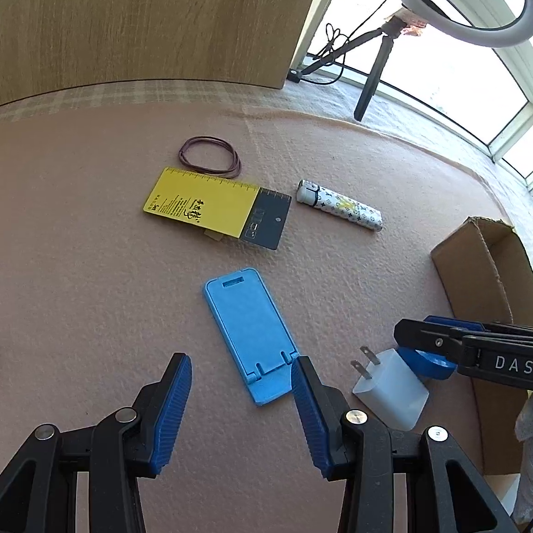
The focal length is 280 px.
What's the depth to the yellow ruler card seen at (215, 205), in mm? around 182 mm
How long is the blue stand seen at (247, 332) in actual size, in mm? around 78 mm
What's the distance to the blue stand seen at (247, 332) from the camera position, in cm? around 15.9 cm
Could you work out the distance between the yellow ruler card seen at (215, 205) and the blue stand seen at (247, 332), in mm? around 85 mm
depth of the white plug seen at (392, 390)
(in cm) around 14.7 cm
